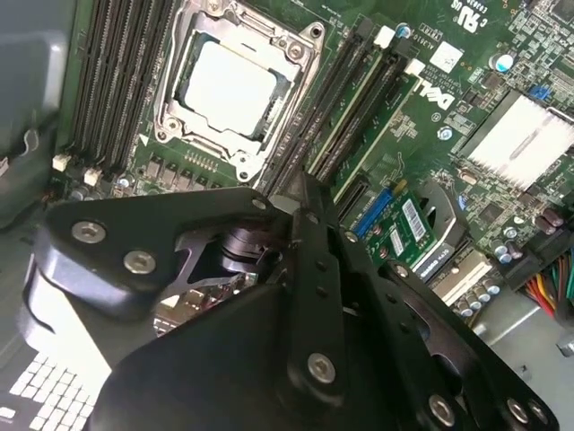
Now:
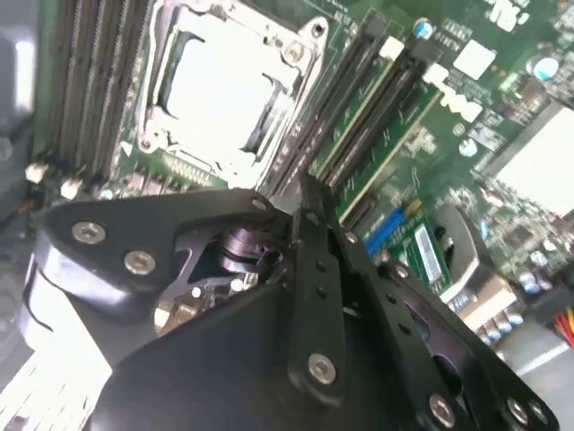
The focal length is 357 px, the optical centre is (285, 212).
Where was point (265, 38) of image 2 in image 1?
[271, 39]
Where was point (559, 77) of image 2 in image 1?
[514, 71]
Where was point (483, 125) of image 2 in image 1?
[456, 112]
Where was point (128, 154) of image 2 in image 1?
[145, 145]
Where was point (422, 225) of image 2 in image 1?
[408, 199]
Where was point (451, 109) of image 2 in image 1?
[429, 98]
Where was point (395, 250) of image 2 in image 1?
[385, 224]
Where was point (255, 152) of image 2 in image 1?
[260, 140]
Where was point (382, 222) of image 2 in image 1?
[373, 202]
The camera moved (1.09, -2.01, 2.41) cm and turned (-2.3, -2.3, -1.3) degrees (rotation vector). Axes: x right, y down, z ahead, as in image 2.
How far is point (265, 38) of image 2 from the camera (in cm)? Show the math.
In image 1: (271, 39)
Lens distortion: small
With the camera's turn undone = (271, 39) rotated by (2.3, 2.3, 1.3) degrees = (289, 21)
Parallax in x = 289 − 265 = 24 px
Pixels from centre = 289 − 285 = 4 px
Depth = (focal length × move right − pixels from centre × move ahead) / parallax = (357 × 1.09 − 4 × 2.41) / 24 = (389.13 − 9.64) / 24 = 379.49 / 24 = 15.8 cm
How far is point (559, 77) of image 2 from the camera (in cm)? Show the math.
In image 1: (514, 71)
Lens distortion: small
With the camera's turn undone = (514, 71) rotated by (2.3, 2.3, 1.3) degrees = (542, 56)
Parallax in y = 56 − 77 = -21 px
Pixels from centre = 56 − 212 = -156 px
Depth = (focal length × move down − pixels from centre × move ahead) / parallax = (357 × (-2.01) − (-156) × 2.41) / (-21) = (-717.57 − (-375.96)) / (-21) = -341.61 / (-21) = 16.3 cm
